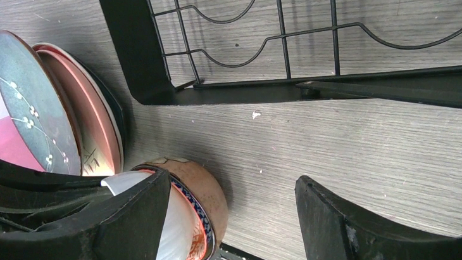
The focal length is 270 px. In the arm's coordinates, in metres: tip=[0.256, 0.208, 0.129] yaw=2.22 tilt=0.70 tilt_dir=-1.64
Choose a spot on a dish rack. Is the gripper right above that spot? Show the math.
Dish rack: at (443, 83)
Spot straight below the gripper: (305, 118)
Gap right in the image ≈ 0.086 m
Gap up in the image ≈ 0.049 m
Image right, in the arm's axes = (cos(yaw), sin(yaw)) = (cos(2.22), sin(2.22)) = (-0.605, 0.797)
Image up, in the arm's axes = (-sin(yaw), cos(yaw)) = (-0.797, -0.605)
Move = gap right × image right + gap up × image up = 0.086 × (-0.605, 0.797) + 0.049 × (-0.797, -0.605) = (-0.091, 0.039) m
Target = tip + move = (0.256, 0.208) + (-0.091, 0.039) = (0.165, 0.247) m
Distance to move = √((-0.091)² + 0.039²) = 0.099 m
Lined up (within 0.02 m)? 0.099 ≥ 0.02, so no
